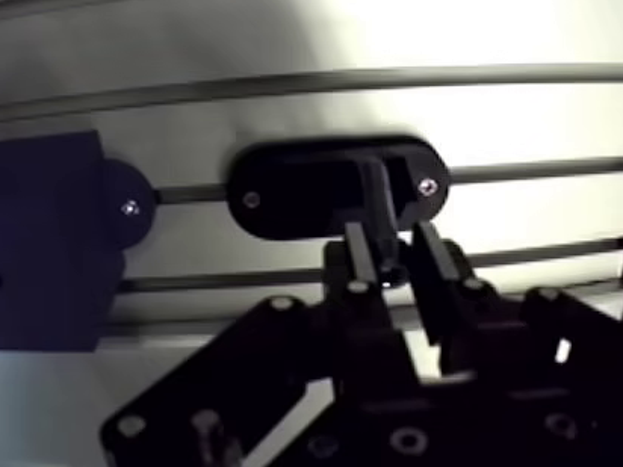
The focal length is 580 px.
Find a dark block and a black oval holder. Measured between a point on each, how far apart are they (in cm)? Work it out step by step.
Dark block: at (12, 263), depth ≈ 21.0 cm
Black oval holder: at (300, 188), depth ≈ 26.1 cm
Offset in the image plane ≈ 11.8 cm
Depth offset = 26.1 - 21.0 = 5.1 cm
Total distance = √(offset in the image plane² + depth offset²) = √(11.8² + 5.1²) = 12.9 cm
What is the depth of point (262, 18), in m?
0.24
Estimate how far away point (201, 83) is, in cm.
26.1
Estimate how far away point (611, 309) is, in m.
0.30
